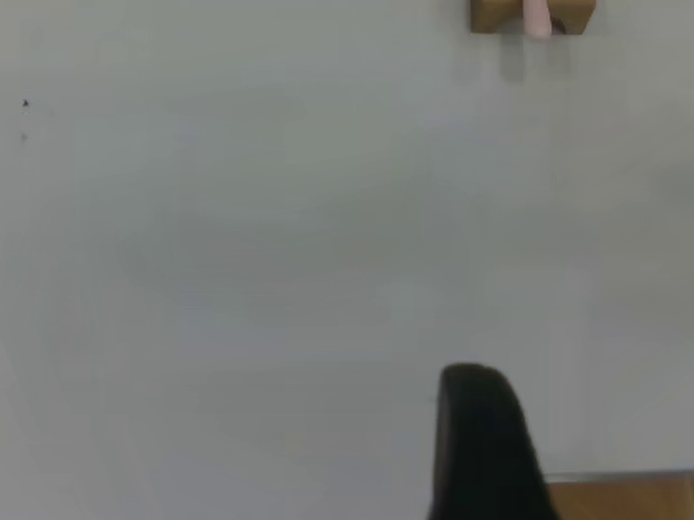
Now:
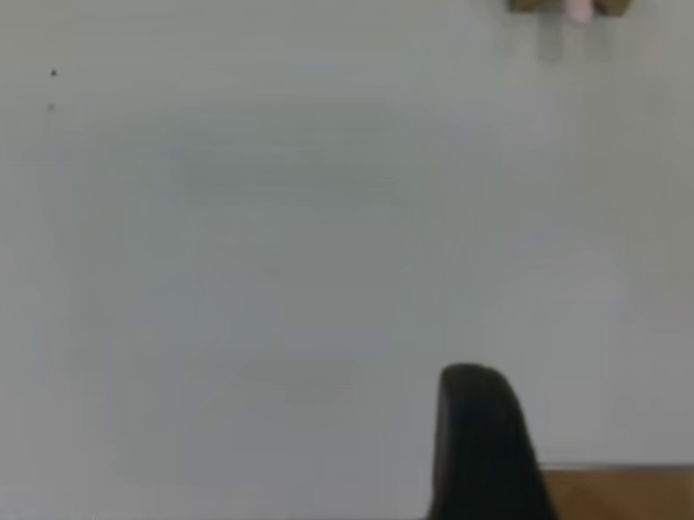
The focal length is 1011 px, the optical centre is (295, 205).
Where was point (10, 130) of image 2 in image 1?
out of view
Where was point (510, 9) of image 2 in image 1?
[472, 30]
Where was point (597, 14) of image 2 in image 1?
[556, 31]
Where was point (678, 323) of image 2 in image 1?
[648, 331]
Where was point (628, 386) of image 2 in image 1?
[601, 395]
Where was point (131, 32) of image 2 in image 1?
[97, 58]
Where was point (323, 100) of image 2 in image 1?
[290, 120]
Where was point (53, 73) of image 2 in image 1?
[19, 100]
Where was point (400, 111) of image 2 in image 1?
[366, 130]
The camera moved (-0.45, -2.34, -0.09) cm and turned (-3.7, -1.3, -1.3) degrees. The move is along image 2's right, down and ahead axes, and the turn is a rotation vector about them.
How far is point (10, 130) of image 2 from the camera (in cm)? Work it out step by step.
Match in image 1: out of view, so can't triangulate
Depth by eye: about 52.2 cm
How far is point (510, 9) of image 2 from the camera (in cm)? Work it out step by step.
Match in image 1: (472, 30)
Lens distortion: small
Corrected for the turn = (472, 30) rotated by (3.7, 1.3, 1.3) degrees = (503, -35)
Parallax in y = -35 - 9 = -44 px
Pixels from centre = -35 - 205 = -240 px
Depth = (focal length * move down - pixels from centre * move ahead) / parallax = (1011 * (-2.34) - (-240) * (-0.09)) / (-44) = (-2365.74 - 21.6) / (-44) = -2387.34 / (-44) = 54.3 cm
